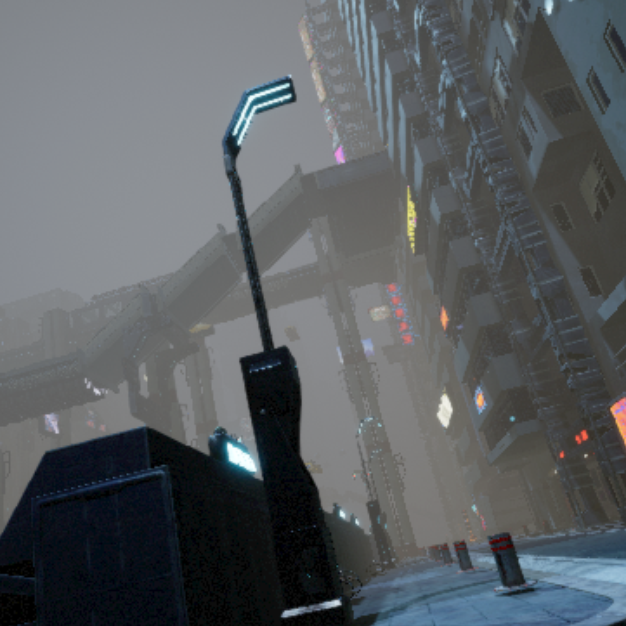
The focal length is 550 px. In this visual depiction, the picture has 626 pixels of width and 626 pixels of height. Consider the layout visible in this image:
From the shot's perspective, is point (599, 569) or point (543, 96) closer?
point (599, 569)

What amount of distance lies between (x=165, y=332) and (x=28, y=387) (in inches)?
418

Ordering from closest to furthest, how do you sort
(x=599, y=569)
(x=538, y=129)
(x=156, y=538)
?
(x=156, y=538), (x=599, y=569), (x=538, y=129)

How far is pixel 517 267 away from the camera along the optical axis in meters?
26.3

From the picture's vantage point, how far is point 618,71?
1585 centimetres

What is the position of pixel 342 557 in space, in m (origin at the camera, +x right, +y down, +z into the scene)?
(0.73, 6.26, 13.50)

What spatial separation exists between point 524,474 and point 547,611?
115 ft

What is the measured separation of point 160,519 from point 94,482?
651 millimetres

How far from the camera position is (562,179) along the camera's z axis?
921 inches

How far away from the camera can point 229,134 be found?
7.70 metres

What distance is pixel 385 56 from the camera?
3190 cm

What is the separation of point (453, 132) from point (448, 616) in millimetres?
26144

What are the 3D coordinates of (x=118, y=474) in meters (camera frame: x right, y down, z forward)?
(-1.55, 1.30, 4.25)

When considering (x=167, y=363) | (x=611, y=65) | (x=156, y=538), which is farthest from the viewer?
(x=167, y=363)

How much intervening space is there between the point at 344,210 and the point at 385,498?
2463 centimetres

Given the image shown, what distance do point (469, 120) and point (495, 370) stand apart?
10090mm

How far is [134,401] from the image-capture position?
36513mm

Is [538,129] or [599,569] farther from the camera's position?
[538,129]

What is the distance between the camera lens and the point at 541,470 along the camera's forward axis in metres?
31.6

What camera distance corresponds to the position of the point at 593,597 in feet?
13.9

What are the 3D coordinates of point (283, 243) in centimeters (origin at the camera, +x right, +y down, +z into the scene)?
(-244, -516, 4459)

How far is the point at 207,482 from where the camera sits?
499cm
